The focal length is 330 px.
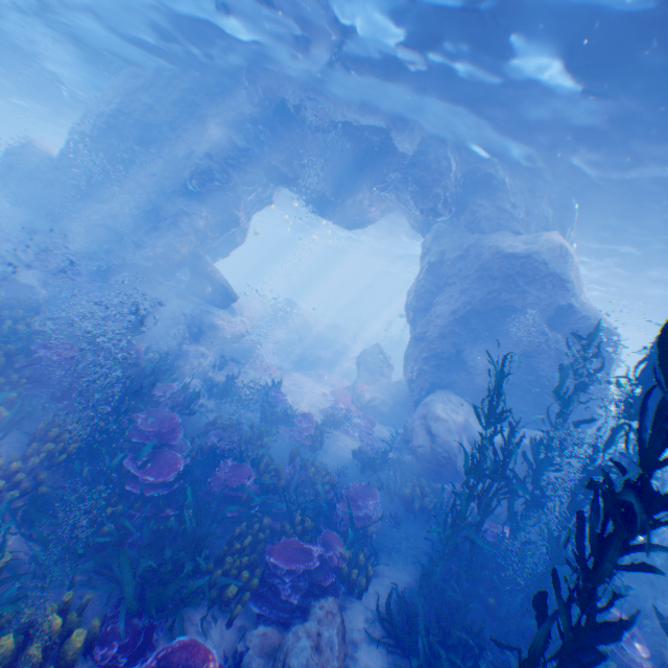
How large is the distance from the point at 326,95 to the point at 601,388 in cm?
1443

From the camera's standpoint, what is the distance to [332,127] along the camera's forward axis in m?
12.5

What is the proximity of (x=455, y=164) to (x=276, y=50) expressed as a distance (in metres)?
7.63

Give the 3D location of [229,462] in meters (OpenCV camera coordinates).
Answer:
(-2.65, 3.26, 8.45)

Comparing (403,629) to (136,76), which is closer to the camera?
(403,629)

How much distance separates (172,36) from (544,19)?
1224cm

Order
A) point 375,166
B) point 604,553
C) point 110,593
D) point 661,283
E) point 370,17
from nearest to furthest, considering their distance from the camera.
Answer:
point 604,553 → point 110,593 → point 370,17 → point 375,166 → point 661,283

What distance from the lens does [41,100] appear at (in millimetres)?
25516

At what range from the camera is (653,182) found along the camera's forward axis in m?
11.7

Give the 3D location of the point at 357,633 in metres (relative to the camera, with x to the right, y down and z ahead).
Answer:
(0.44, 5.65, 6.31)

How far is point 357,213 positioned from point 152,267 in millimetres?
10512

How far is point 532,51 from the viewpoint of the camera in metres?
8.19

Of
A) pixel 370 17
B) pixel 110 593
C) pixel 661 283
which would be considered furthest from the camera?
pixel 661 283

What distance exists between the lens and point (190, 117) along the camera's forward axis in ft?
48.8

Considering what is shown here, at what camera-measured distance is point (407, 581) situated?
759 centimetres

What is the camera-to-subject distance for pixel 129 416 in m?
7.88

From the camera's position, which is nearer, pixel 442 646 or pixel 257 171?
pixel 442 646

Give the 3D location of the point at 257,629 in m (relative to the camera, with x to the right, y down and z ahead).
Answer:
(-1.29, 4.99, 5.63)

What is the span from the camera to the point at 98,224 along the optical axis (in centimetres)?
1622

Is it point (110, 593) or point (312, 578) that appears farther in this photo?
point (312, 578)

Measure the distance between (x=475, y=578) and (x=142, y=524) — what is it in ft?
22.8

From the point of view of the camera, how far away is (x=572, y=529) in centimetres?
645

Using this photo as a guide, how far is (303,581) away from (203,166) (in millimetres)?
14873
